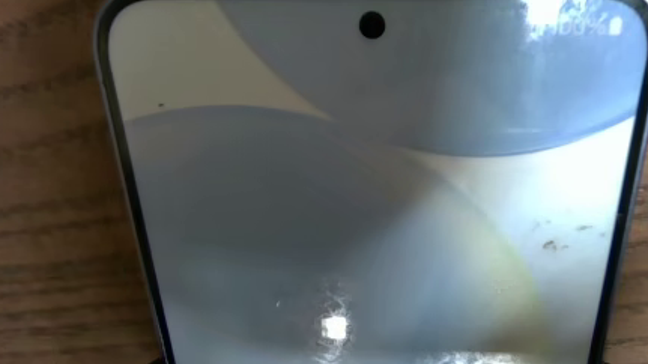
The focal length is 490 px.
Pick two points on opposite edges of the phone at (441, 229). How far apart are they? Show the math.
True span ≈ 7.3 cm
Edges: (137, 232), (626, 228)
Apparent span = √((626 - 137)² + (232 - 228)²) = 489 px
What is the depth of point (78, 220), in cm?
8.5
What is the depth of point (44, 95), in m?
0.076
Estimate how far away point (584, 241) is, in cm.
7.2
